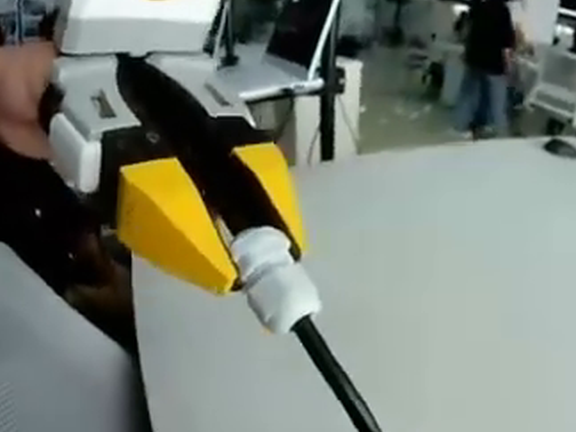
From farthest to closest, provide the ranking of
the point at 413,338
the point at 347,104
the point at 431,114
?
the point at 431,114 → the point at 347,104 → the point at 413,338

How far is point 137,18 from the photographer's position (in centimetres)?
14.3

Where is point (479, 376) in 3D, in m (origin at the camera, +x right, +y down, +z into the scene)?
(0.160, 0.136, 0.270)

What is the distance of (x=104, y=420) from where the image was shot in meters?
0.262

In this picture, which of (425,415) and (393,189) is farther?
(393,189)

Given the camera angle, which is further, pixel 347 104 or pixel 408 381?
pixel 347 104

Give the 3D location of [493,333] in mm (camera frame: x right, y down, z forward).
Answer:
(196, 111, 310)

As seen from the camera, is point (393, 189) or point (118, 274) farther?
point (118, 274)

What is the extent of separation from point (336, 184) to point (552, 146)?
604mm

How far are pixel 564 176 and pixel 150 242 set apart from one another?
815 millimetres

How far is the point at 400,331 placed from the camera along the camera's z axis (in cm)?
32.8

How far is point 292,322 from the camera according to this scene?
100 mm

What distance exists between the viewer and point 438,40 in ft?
12.884

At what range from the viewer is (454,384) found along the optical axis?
0.267 meters

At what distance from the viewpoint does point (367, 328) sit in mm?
336

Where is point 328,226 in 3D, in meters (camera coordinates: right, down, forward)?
(0.053, 0.014, 0.497)

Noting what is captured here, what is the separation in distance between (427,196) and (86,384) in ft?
1.716

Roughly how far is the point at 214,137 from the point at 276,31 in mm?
778

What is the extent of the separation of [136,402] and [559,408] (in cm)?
38.2

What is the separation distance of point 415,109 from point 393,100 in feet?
0.946

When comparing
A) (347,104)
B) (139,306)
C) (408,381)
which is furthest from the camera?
(347,104)

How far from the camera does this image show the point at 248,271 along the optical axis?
0.352 ft

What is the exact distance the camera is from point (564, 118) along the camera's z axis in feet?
7.261
